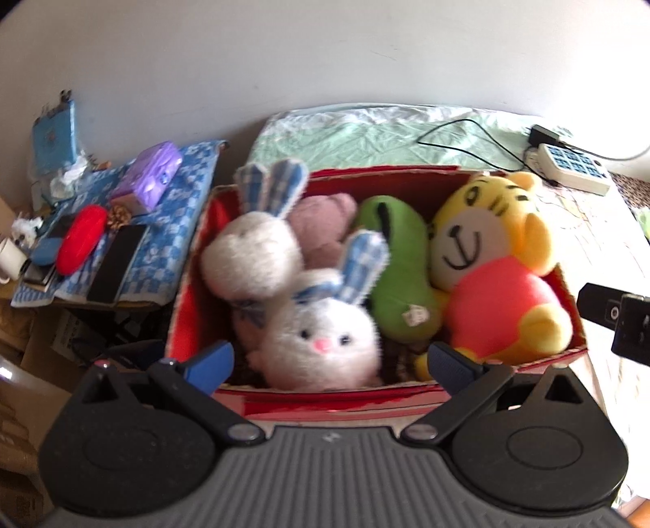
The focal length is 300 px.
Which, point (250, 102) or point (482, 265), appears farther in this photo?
point (250, 102)

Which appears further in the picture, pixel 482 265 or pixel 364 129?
pixel 364 129

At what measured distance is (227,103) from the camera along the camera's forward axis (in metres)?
0.617

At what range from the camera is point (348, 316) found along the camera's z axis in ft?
0.651

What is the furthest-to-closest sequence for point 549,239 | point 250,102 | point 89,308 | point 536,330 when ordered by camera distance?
point 250,102 > point 89,308 > point 549,239 > point 536,330

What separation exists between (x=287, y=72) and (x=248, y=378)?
2.033 feet

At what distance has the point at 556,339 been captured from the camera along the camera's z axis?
5.87 inches

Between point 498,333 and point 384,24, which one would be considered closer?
point 498,333

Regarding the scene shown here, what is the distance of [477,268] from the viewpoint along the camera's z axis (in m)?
0.217

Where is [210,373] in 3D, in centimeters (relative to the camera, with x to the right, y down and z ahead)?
(-5.0, 4.1, 10.9)

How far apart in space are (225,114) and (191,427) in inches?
29.96

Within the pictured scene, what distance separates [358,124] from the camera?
0.575 m

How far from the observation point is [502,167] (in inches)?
18.50

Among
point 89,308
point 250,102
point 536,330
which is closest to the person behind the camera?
point 536,330

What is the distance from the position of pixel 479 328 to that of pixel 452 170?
0.154 meters

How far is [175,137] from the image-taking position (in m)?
0.683

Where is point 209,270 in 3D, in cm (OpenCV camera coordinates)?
(-9.4, 0.0, 21.3)

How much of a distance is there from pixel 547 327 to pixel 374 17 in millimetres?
629

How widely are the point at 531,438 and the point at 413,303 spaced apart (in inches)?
6.87

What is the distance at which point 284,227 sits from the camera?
23.2 cm

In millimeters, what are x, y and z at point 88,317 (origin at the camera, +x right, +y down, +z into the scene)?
(-827, 159, 754)

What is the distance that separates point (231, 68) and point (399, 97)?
393 mm

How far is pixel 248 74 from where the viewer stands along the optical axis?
56.1 cm
